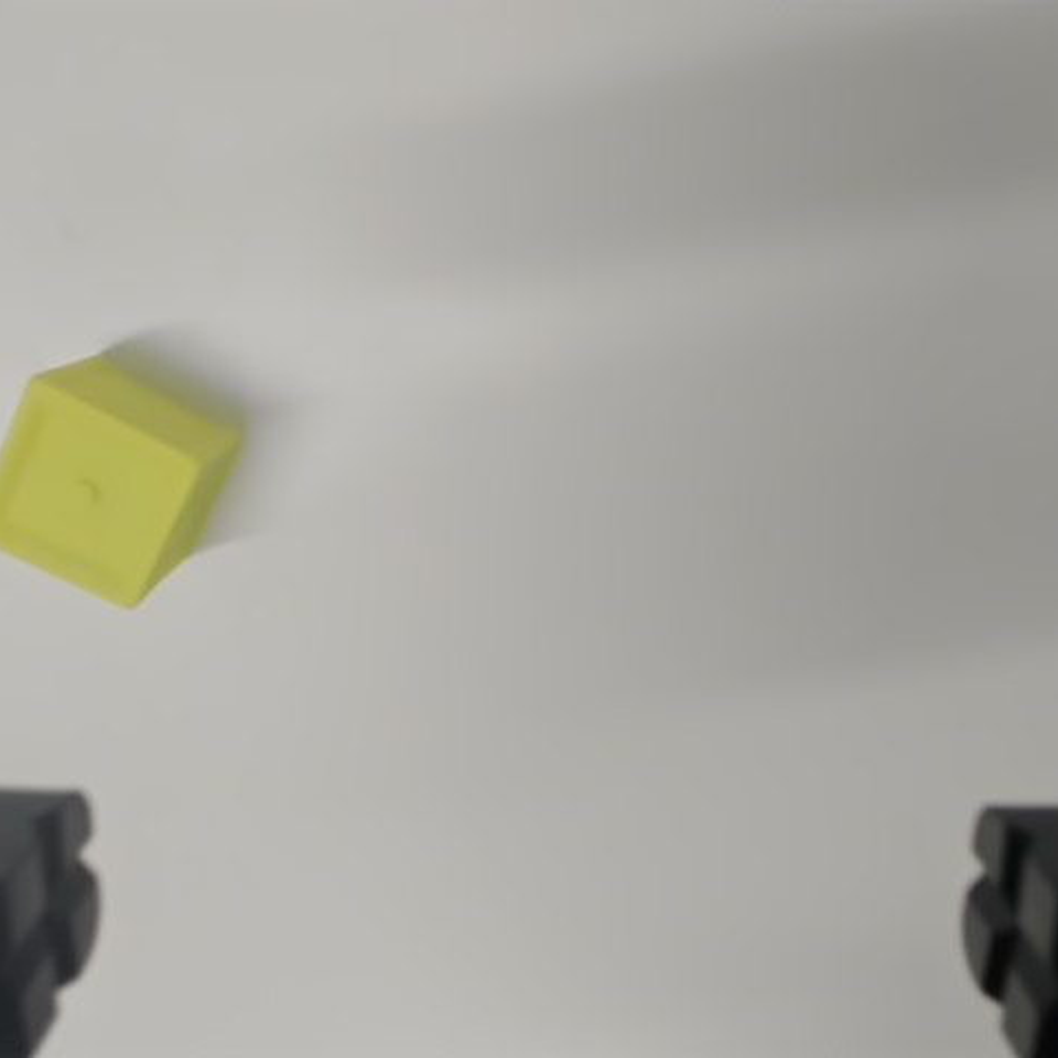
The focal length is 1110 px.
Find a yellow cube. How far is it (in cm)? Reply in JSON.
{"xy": [111, 472], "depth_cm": 33.7}
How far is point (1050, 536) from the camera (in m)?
0.399
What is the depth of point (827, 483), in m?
0.394
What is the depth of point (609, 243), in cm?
37.2
